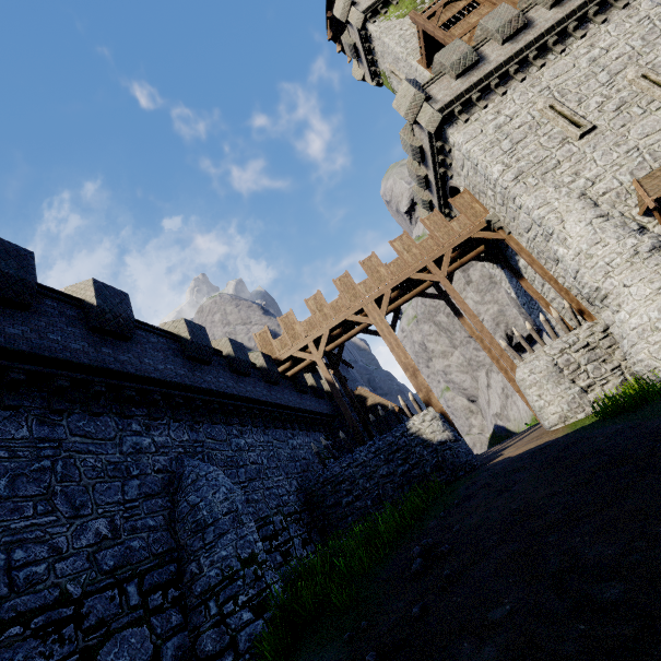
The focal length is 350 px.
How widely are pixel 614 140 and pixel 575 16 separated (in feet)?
22.8

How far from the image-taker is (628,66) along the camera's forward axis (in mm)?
15009

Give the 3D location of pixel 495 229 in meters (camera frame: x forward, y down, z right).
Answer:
(18.44, -5.29, 8.66)

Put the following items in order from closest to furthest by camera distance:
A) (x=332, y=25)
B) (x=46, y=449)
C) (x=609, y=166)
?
(x=46, y=449) < (x=609, y=166) < (x=332, y=25)

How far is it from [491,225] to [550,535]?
16332mm

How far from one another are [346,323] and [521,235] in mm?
10195

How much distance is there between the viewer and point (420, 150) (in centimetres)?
2015

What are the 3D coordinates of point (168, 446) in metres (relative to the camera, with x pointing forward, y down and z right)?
(11.20, 3.72, -5.20)

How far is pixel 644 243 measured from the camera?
12517mm

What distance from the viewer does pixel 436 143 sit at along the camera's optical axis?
18439 mm

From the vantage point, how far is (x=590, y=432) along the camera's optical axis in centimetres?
979

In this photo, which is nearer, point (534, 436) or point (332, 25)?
point (534, 436)

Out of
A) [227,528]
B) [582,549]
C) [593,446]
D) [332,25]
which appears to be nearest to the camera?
[582,549]

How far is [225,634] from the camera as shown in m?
8.27

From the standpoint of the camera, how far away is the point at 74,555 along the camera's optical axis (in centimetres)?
725

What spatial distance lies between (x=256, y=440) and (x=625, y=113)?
2100cm

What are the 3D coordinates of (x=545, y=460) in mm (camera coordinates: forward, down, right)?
(9539, 3495, 5791)

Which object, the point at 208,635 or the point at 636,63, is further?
the point at 636,63

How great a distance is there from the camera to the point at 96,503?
8234mm

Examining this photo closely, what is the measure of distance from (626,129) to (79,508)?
22427mm

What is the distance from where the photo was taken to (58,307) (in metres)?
9.83

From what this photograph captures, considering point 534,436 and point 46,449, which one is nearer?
point 46,449

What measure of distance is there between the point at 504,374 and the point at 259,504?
13648 millimetres
